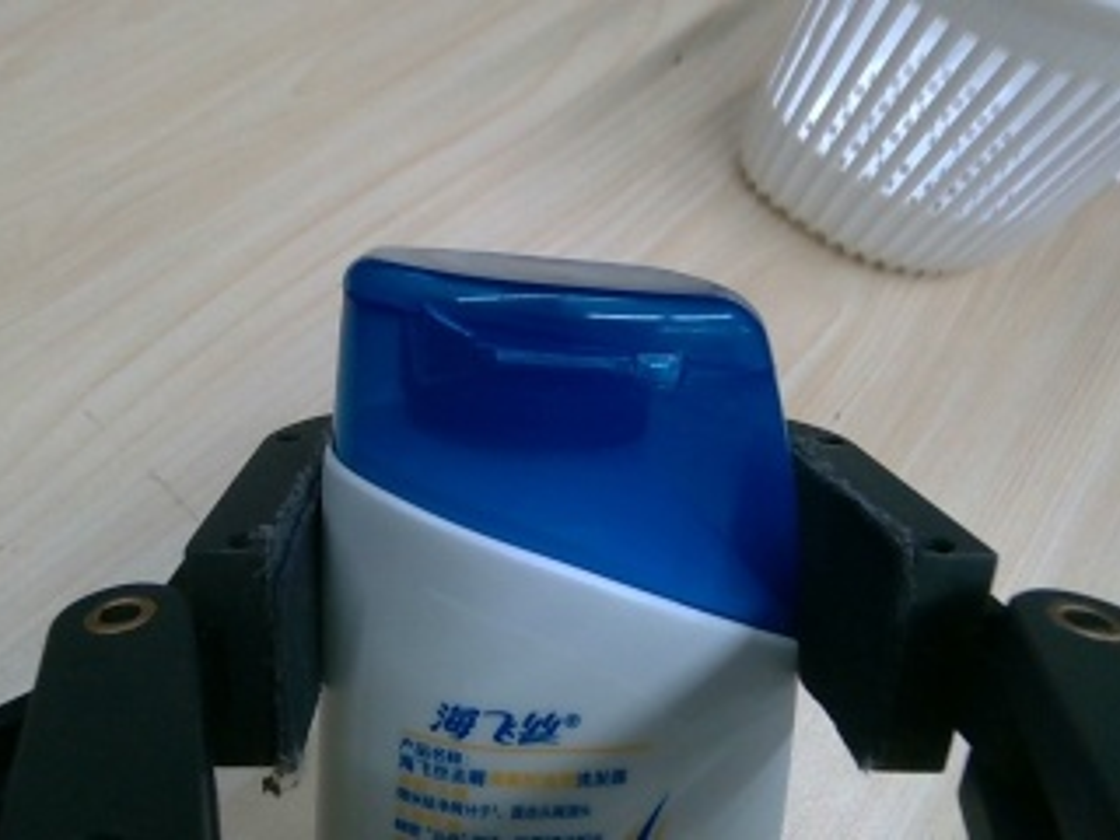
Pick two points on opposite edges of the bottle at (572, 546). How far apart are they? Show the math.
True span ≈ 5.0 cm
Edges: (326, 543), (795, 550)
Apparent span = √((795 - 326)² + (550 - 543)²) = 469 px
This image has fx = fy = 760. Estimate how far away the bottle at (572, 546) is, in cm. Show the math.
Depth = focal length × true span / apparent span = 760 × 5.0 / 469 = 8.1 cm
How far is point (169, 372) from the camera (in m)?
0.213
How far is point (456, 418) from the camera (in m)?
0.075
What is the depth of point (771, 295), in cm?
25.2
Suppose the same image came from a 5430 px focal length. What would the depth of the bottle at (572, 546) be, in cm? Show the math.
Depth = focal length × true span / apparent span = 5430 × 5.0 / 469 = 57.9 cm
